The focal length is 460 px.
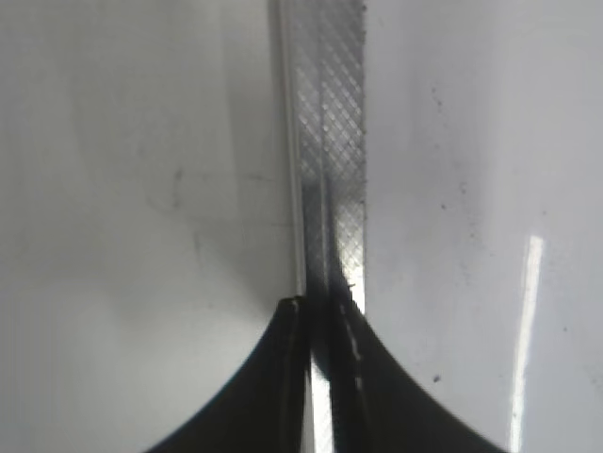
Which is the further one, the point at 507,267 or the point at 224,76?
the point at 507,267

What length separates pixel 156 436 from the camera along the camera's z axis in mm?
130

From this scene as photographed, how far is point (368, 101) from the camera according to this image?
0.349ft

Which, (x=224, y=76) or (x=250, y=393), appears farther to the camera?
(x=224, y=76)

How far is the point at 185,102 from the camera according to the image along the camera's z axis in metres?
0.106

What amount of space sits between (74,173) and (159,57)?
33mm

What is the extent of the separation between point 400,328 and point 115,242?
7.9cm

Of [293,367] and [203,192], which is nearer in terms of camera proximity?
[293,367]

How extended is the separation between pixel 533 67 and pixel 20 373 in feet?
0.491

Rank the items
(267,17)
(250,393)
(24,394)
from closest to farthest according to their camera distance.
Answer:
(250,393)
(267,17)
(24,394)

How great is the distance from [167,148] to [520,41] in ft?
0.292

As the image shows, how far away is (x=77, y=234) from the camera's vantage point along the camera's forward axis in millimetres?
110

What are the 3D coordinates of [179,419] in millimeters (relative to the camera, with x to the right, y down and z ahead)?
(-34, 58, 130)

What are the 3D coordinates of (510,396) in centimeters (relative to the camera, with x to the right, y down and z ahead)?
(6.5, 5.8, 14.5)

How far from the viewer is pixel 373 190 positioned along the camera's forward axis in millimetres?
114

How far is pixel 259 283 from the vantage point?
4.68 inches

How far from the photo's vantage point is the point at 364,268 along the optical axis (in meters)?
0.117

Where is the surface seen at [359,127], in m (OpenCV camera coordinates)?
(0.013, -0.019, 0.107)

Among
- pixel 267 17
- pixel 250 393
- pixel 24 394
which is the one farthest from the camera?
pixel 24 394

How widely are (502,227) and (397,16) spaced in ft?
0.208

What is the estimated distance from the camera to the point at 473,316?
135mm

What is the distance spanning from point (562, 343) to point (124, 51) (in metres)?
0.147

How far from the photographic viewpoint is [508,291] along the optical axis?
0.441ft
